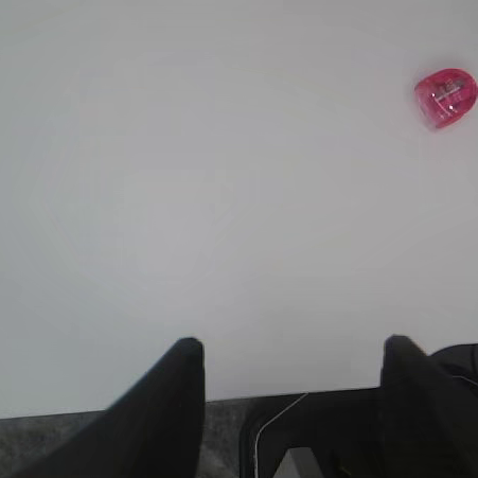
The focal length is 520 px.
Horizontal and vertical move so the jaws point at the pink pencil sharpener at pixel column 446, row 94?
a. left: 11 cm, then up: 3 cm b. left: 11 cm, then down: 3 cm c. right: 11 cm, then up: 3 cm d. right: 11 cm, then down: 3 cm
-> c
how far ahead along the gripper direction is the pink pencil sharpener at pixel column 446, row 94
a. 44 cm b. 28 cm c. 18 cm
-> b
